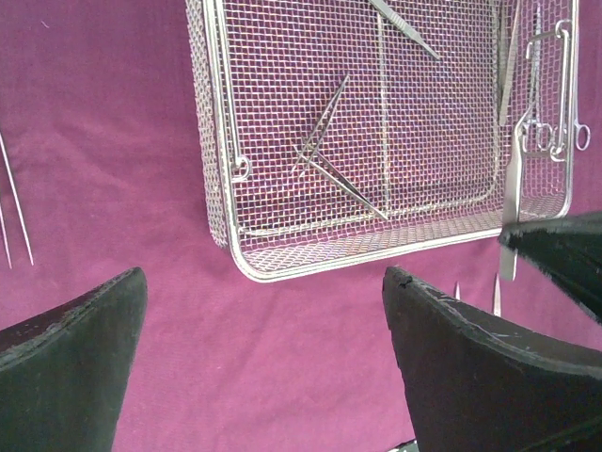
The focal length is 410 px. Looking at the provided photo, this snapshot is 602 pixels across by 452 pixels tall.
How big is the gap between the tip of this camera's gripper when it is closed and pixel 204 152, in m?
0.155

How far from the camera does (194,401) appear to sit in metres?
0.310

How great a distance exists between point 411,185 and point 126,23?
276mm

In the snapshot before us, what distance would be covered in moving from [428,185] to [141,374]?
0.306m

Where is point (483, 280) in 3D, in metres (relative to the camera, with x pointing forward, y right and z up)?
(0.461, 0.200, -0.060)

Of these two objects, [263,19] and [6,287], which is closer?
[6,287]

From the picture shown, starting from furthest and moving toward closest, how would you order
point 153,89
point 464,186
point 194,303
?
point 464,186, point 194,303, point 153,89

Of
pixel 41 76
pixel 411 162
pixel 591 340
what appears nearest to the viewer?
pixel 41 76

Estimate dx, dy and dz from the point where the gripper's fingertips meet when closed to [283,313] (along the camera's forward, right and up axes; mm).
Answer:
(192, -1, -55)

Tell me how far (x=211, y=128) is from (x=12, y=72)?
124mm

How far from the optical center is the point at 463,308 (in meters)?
0.104

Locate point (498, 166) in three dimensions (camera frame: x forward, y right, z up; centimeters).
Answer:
(45.1, 21.1, 6.4)

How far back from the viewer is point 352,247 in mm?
326

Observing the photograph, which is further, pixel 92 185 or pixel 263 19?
pixel 263 19

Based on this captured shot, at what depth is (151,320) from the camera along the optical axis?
0.287 m

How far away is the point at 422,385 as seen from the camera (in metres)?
0.114

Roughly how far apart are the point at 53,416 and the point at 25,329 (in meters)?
0.020

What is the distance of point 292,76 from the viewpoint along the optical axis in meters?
0.321

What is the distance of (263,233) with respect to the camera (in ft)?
1.061

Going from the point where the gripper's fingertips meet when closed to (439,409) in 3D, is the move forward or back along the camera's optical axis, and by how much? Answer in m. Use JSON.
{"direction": "back", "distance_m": 0.045}

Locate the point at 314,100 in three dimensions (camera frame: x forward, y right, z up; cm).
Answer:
(33.3, 1.0, 10.3)

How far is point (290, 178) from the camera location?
0.329 metres

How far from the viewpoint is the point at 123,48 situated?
260 mm

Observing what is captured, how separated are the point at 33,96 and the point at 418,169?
0.320 meters

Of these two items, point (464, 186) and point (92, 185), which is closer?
point (92, 185)

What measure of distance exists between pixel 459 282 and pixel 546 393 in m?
0.401

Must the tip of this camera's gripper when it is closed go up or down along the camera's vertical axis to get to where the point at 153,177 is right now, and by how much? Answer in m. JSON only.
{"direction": "up", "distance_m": 0.053}
